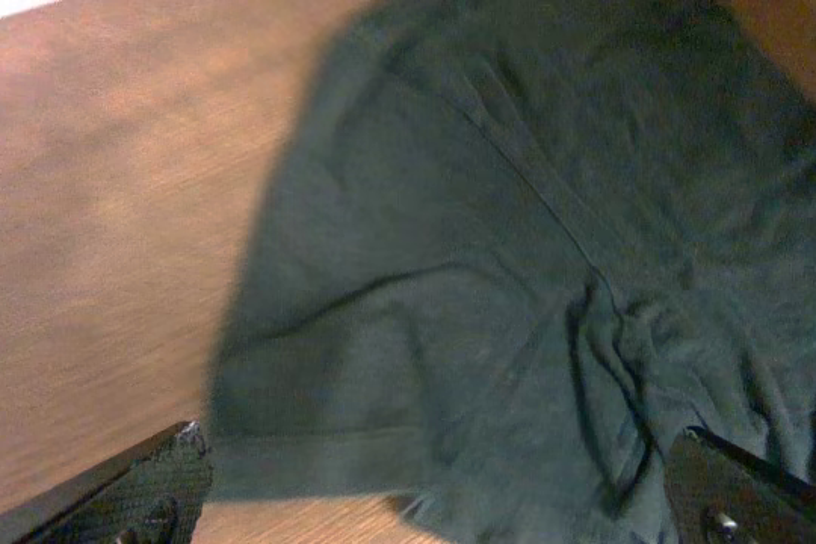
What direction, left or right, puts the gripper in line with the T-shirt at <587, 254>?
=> right
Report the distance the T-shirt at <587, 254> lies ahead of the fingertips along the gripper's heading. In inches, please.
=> approx. 5.8 in
